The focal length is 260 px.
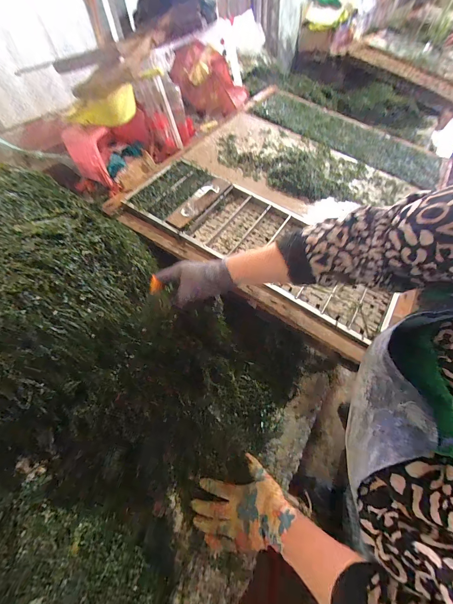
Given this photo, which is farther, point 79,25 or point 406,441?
point 79,25

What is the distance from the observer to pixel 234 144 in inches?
34.08

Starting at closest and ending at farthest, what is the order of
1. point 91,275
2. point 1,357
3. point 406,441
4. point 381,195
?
1. point 406,441
2. point 1,357
3. point 91,275
4. point 381,195

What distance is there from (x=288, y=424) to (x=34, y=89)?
4.111 ft

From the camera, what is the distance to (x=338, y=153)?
88.2 centimetres

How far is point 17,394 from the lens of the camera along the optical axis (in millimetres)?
460

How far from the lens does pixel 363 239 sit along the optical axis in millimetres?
337

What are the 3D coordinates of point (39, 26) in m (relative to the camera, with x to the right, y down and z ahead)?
(-0.554, -0.821, 0.781)

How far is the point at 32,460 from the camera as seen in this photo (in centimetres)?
54.6

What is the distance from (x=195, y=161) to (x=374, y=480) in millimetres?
852

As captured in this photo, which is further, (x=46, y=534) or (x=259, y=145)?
(x=259, y=145)

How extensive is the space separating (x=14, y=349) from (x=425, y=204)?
614mm

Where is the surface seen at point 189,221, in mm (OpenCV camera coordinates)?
(-90, -201, 654)

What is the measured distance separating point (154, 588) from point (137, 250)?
0.61 meters

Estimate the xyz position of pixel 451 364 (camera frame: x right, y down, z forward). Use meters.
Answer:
(0.197, 0.054, 0.223)

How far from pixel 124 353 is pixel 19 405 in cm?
18.6

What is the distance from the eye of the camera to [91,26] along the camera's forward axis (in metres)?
0.86

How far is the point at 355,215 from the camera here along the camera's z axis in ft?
1.14

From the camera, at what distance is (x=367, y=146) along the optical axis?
0.96 metres

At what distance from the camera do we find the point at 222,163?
0.82 metres

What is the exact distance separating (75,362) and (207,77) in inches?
42.23

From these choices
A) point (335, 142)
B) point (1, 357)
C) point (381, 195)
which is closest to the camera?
point (1, 357)

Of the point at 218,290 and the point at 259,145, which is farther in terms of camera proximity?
the point at 259,145
